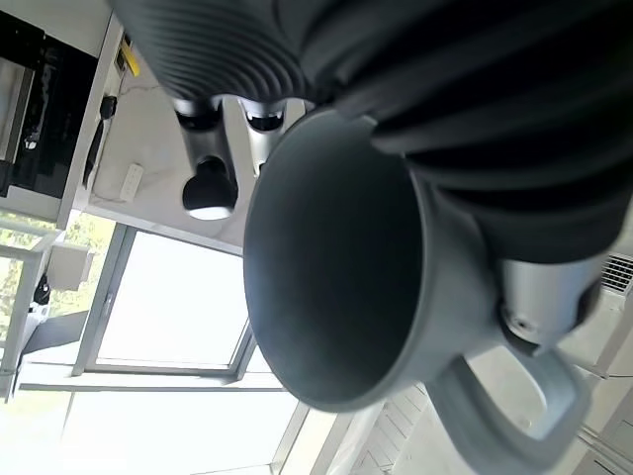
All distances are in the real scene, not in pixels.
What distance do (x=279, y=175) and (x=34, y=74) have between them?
1.232 m

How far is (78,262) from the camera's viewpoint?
141.6 cm

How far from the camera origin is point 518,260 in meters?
0.070

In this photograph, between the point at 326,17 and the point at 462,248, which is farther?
the point at 462,248

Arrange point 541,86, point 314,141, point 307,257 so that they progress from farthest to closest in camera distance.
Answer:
point 307,257
point 314,141
point 541,86

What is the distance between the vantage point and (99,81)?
1.131 metres

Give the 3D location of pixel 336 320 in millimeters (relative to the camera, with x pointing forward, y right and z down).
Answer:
(124, 6, 27)

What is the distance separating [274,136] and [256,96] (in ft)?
0.142

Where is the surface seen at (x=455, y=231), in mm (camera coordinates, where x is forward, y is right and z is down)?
(71, 31, -5)

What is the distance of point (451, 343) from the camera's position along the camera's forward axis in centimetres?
8.0

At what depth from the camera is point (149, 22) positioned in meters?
0.068

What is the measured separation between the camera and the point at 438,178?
2.38 inches

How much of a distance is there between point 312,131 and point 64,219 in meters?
1.524

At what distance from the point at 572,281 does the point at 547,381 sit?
53mm

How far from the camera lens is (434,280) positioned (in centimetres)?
6.9

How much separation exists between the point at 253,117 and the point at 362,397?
0.110m

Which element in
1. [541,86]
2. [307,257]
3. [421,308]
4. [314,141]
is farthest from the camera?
[307,257]

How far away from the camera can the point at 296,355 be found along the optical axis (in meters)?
0.110

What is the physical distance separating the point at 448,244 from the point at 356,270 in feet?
0.218

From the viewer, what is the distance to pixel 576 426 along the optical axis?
94 millimetres

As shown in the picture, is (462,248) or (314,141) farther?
(314,141)

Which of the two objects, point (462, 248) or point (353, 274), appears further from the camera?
point (353, 274)

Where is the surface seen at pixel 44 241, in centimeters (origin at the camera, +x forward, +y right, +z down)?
(130.8, -119.8, -4.3)
